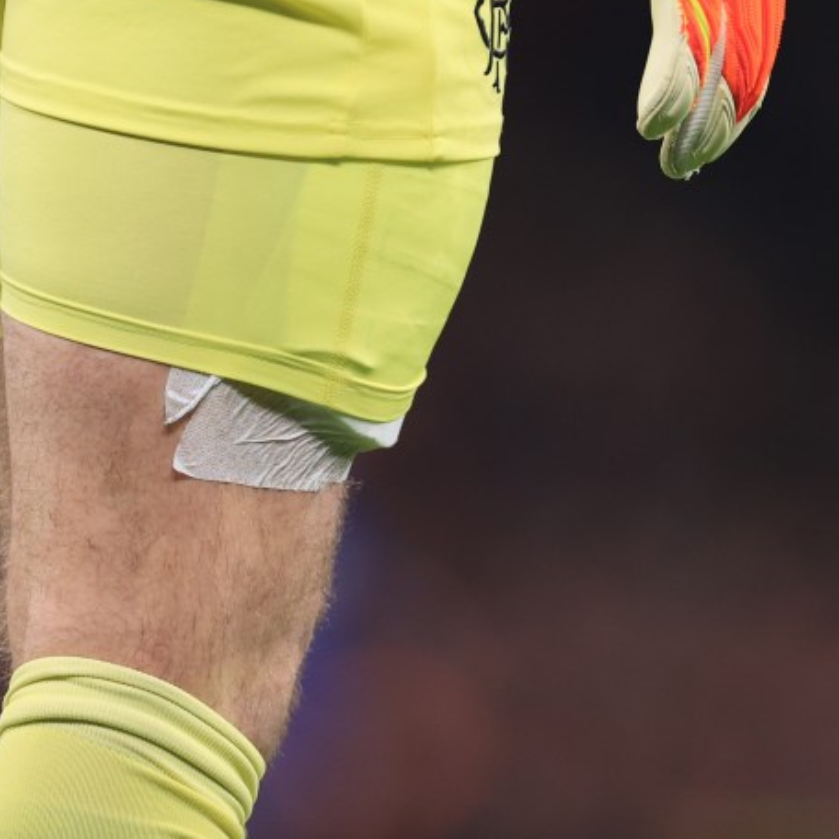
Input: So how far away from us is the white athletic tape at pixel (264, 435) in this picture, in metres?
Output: 1.577m, roughly.
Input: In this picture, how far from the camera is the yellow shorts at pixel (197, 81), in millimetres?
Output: Maybe 1549mm.
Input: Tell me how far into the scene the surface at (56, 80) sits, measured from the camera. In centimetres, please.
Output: I'd say 157.3cm.
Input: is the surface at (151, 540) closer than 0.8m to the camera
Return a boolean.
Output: False
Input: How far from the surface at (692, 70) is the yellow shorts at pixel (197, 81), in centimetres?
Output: approx 23.2cm
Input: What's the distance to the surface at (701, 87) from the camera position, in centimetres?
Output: Its depth is about 160.4cm.
